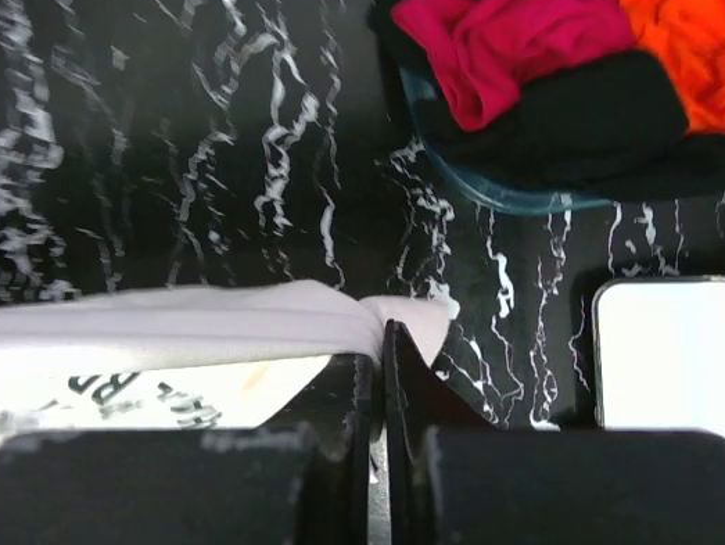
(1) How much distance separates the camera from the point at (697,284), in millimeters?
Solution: 376 millimeters or so.
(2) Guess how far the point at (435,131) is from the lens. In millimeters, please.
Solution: It's about 350 millimeters away.
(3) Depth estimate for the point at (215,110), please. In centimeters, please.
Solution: Depth: 44.5 centimeters.
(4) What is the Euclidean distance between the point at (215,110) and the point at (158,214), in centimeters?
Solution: My estimate is 9.7 centimeters.
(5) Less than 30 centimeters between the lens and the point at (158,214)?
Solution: No.
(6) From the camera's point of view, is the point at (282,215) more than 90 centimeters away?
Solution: No.
